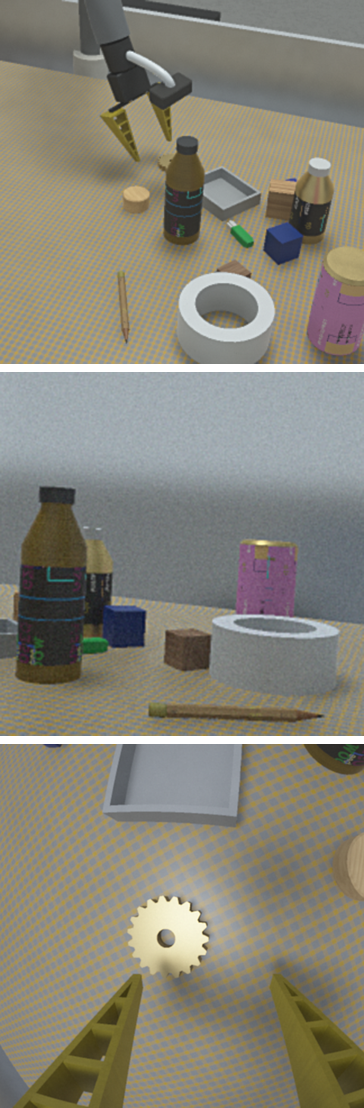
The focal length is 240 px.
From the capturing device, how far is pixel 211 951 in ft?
0.51

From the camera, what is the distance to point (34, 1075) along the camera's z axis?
0.716 feet

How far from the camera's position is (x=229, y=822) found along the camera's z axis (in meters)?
0.13

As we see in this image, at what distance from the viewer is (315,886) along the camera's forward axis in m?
0.14

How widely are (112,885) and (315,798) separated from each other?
0.497 feet

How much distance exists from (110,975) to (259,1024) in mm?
112

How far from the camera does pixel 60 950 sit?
7.10 inches

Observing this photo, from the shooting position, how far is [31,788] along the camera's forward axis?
17.0 centimetres

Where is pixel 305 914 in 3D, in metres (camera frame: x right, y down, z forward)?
(0.078, -0.007, 0.140)

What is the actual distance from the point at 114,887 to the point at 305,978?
0.14m

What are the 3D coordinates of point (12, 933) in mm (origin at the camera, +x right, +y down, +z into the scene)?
(-160, 7, 191)

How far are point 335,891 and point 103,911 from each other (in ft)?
0.52

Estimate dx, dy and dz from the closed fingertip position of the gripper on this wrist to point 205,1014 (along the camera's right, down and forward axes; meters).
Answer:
(0.003, 0.032, 0.038)

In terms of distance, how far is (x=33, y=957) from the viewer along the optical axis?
0.19m

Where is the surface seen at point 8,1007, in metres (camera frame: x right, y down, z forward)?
(-0.189, 0.088, 0.208)

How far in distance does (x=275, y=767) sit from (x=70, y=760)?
0.534ft

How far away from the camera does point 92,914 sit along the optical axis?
17.0 cm

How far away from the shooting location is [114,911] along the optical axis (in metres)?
0.17

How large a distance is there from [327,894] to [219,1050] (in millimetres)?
133
